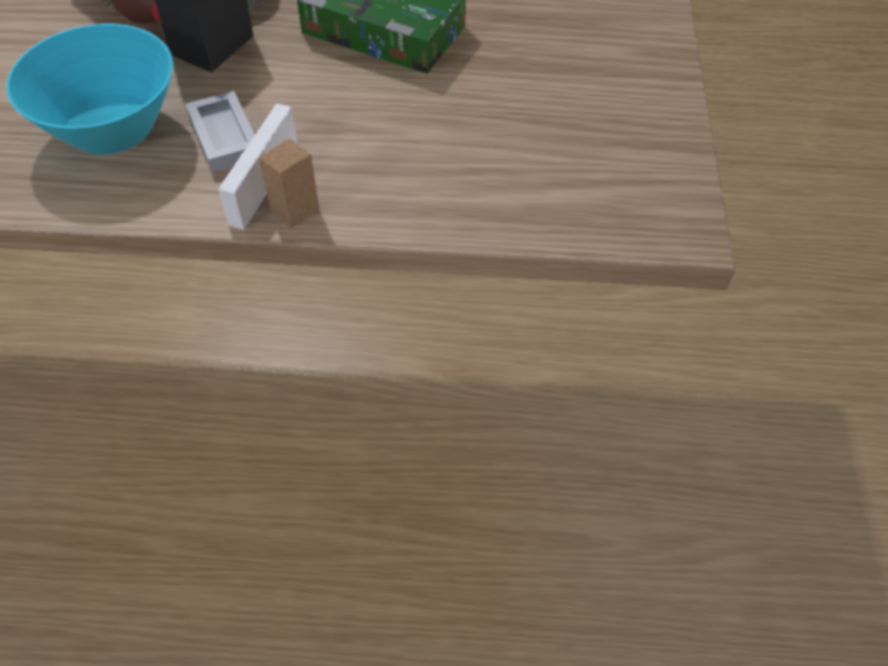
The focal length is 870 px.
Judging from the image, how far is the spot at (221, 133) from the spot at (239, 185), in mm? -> 116
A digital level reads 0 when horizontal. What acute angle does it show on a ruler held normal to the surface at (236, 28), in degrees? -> 0
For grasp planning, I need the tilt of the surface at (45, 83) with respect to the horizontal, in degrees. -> 61
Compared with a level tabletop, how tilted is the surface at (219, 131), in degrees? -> 0
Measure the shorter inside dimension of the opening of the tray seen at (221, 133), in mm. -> 31
